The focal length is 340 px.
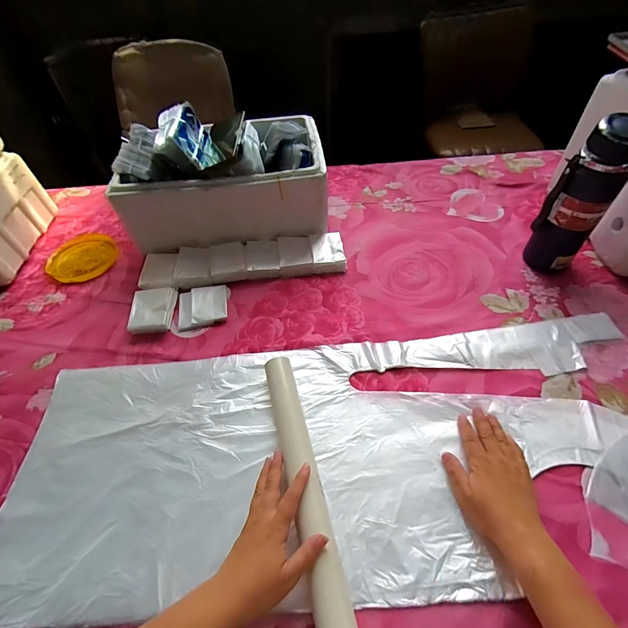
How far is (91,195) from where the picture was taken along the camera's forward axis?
2.727 feet

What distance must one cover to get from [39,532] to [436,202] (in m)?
0.872

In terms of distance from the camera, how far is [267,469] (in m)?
0.409

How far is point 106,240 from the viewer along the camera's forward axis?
2.447 ft

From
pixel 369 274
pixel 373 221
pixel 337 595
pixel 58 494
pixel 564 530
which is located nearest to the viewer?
pixel 337 595

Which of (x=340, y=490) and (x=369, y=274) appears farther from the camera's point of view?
(x=369, y=274)

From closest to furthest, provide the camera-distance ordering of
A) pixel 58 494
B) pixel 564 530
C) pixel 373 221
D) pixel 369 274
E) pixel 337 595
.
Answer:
pixel 337 595, pixel 564 530, pixel 58 494, pixel 369 274, pixel 373 221

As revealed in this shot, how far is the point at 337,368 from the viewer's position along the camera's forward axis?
0.514m

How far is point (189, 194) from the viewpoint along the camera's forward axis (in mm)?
604

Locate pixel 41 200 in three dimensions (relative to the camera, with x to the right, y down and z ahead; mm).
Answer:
(-615, -257, 758)

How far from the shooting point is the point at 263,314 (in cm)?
59.3

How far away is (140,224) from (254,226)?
215 mm

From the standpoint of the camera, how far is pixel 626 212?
55.1 centimetres

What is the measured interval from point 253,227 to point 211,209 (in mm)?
88

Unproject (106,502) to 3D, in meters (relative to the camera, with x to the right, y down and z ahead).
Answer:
(-0.261, 0.237, 0.421)

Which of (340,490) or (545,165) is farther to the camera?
(545,165)

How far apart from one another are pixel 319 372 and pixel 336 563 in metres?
0.239

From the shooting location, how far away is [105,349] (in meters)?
0.569

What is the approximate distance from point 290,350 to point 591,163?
51.8cm

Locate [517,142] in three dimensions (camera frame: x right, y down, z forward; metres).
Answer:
(0.777, -0.655, 1.282)

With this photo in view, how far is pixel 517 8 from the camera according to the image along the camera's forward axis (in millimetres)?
1165

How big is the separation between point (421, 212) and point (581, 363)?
1.381 ft

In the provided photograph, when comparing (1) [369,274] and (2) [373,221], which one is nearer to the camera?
(1) [369,274]
